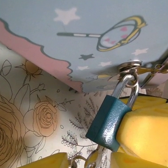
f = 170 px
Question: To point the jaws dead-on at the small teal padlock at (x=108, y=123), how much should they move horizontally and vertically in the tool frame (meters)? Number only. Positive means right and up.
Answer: [0.009, 0.020]

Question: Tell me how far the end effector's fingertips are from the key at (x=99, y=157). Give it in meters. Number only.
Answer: 0.014

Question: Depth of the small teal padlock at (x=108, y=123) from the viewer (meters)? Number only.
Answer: 0.090

